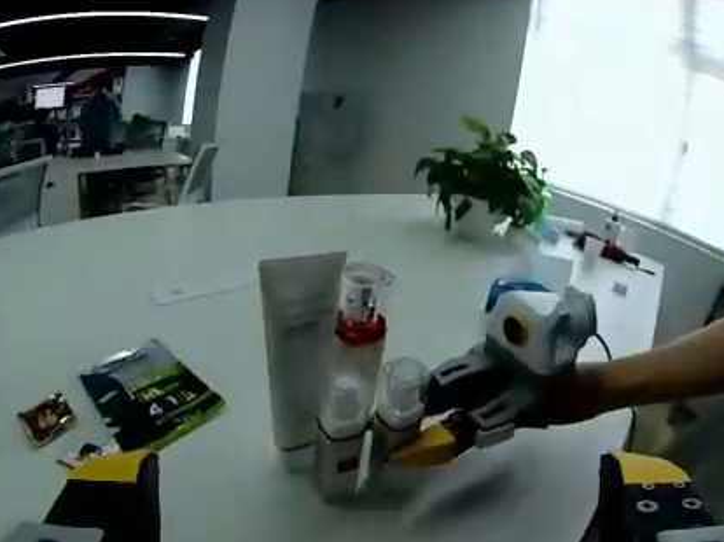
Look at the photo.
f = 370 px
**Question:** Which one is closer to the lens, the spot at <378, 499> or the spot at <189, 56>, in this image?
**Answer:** The spot at <378, 499>.

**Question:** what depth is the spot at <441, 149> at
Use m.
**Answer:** 1.10m.

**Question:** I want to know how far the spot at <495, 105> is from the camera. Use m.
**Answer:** 2.39m.

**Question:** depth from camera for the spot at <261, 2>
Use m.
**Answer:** 2.30m.

